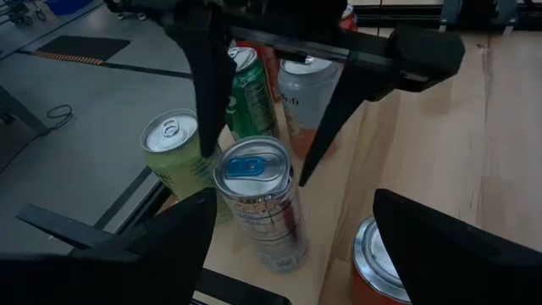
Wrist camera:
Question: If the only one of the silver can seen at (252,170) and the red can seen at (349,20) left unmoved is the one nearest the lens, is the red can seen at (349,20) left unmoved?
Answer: no

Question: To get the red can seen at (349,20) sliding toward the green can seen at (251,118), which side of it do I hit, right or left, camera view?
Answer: right

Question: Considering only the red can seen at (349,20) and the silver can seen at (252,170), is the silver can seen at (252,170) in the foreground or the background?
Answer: the foreground

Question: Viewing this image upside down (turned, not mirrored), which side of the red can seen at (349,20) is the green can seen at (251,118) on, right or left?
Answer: right

